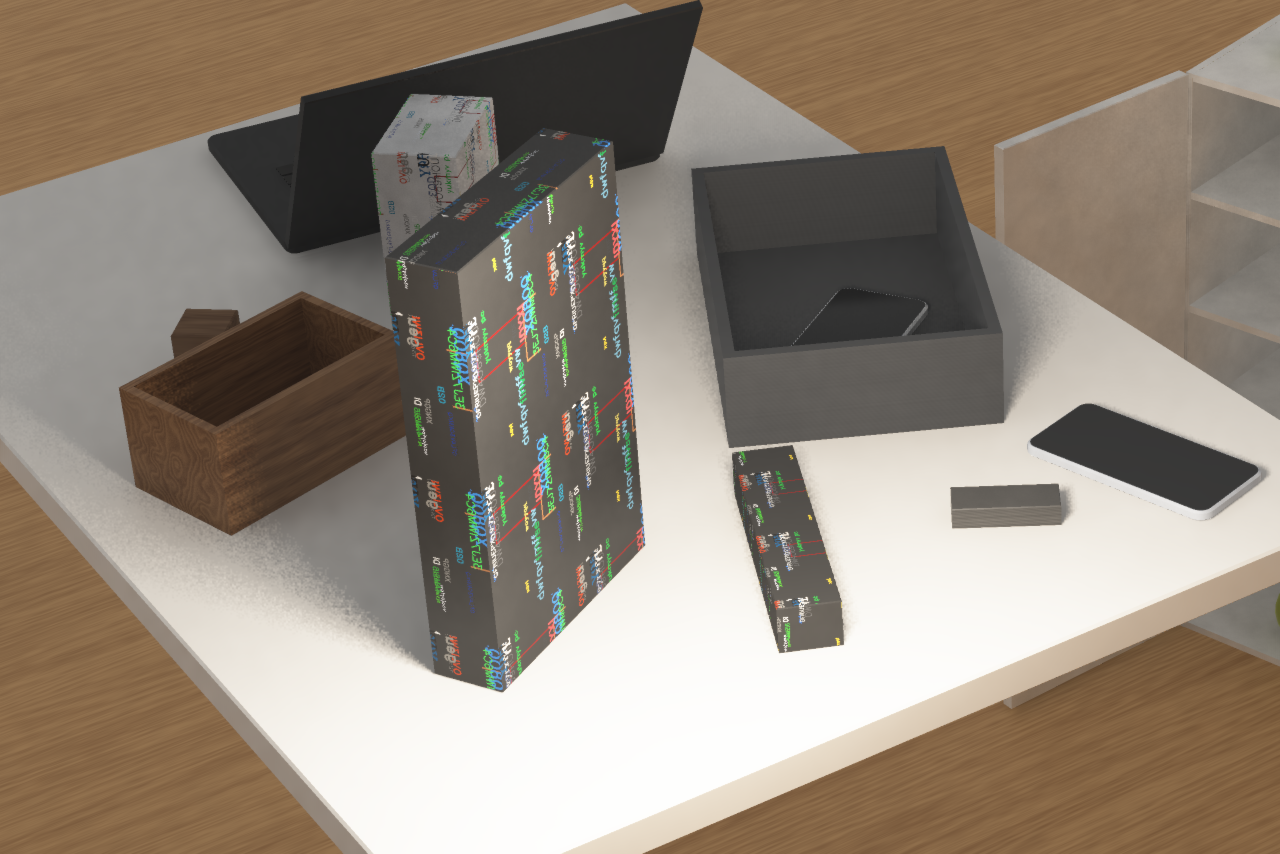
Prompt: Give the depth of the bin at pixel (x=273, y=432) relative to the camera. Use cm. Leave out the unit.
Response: 243

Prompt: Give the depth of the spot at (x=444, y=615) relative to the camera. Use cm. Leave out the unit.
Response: 224

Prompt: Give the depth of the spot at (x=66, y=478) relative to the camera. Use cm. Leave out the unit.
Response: 252

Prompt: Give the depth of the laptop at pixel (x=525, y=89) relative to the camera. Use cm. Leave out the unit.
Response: 271

